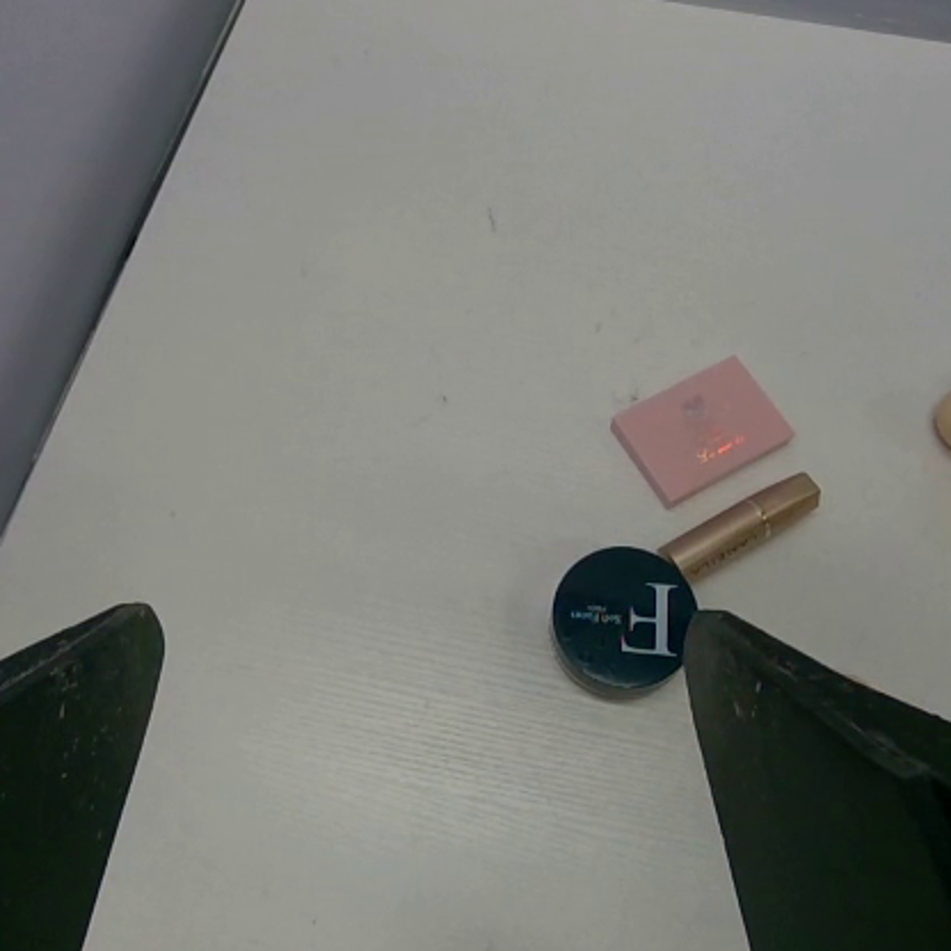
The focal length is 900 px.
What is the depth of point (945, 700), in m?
0.389
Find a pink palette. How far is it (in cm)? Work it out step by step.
Location: (702, 428)
Edges: (677, 385), (727, 474)
Size in the image = sqrt((727 - 677)^2 + (474 - 385)^2) = 102 px
Real size ≈ 5.1 cm
Distance from the camera = focal length * real size / size in the image = 900 * 5.1 / 102 = 45.0 cm
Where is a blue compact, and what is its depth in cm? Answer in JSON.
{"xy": [620, 620], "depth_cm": 38.3}
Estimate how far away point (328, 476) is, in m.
0.441
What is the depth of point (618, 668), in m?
0.376
